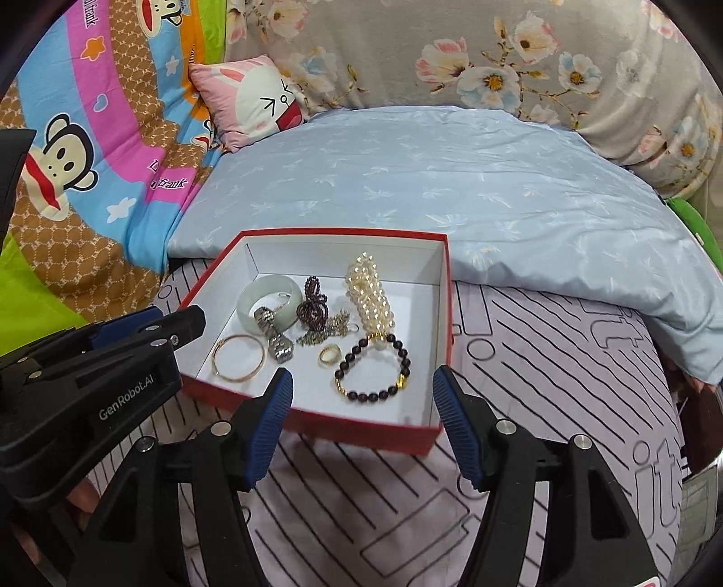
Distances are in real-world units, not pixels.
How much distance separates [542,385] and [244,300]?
0.306 meters

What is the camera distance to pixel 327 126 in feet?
2.385

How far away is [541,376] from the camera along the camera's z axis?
205mm

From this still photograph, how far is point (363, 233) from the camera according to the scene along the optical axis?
268 millimetres

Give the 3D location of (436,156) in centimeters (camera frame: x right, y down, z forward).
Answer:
(14.5, -29.1, 48.8)

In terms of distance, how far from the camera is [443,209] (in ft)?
1.107

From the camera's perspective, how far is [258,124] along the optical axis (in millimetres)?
681

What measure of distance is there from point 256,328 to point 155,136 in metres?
0.596

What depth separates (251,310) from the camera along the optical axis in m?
0.292

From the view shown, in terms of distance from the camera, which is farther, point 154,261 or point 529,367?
point 154,261

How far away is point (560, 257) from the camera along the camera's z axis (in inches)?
10.45

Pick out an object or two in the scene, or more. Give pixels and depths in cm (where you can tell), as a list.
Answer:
- dark bead bracelet (373, 370)
- pale jade bangle (251, 295)
- gold ring (330, 354)
- folded light blue quilt (429, 181): 40.2 cm
- thin gold bangle (238, 357)
- silver watch (276, 338): 25.5 cm

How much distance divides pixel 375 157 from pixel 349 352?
1.342ft

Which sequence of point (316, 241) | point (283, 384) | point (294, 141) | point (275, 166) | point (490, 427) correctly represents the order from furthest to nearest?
point (294, 141), point (275, 166), point (316, 241), point (283, 384), point (490, 427)

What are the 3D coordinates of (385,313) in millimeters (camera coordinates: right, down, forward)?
(19, 8, 245)

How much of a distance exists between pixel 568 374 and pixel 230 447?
0.264 metres

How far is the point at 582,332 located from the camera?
0.227 meters

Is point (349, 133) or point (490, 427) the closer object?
point (490, 427)
